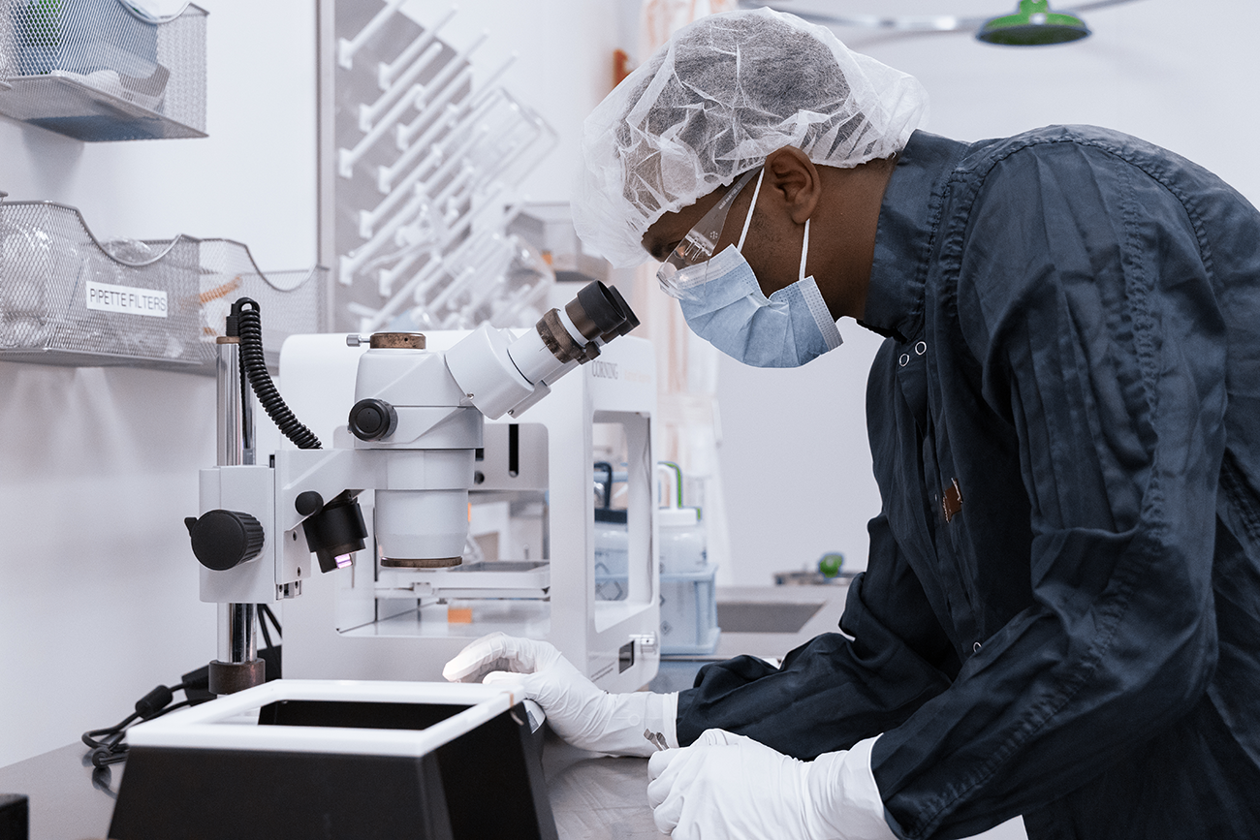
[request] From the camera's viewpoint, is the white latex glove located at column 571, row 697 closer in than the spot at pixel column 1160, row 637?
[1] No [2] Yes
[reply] [1] No
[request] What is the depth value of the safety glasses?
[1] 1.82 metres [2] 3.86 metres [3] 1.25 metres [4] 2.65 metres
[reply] [3] 1.25 metres
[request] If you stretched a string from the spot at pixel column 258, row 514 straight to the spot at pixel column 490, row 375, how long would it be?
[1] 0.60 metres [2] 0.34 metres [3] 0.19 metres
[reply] [3] 0.19 metres
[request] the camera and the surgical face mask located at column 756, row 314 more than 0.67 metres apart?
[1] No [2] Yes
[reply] [2] Yes
